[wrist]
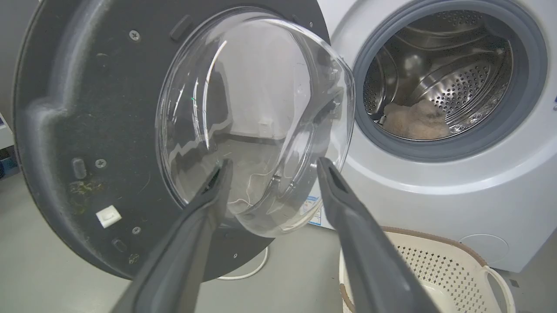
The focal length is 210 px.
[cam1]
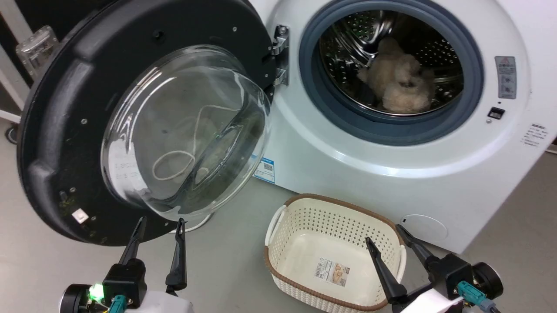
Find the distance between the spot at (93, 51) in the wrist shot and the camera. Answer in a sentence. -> It's about 15.3 cm away.
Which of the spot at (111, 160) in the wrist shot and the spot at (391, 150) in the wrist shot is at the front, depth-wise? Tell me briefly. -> Looks like the spot at (111, 160) in the wrist shot.
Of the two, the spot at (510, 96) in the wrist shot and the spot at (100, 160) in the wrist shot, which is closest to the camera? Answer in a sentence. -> The spot at (100, 160) in the wrist shot is in front.
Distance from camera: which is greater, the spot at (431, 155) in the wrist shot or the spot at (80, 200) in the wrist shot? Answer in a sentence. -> The spot at (431, 155) in the wrist shot is the more distant one.
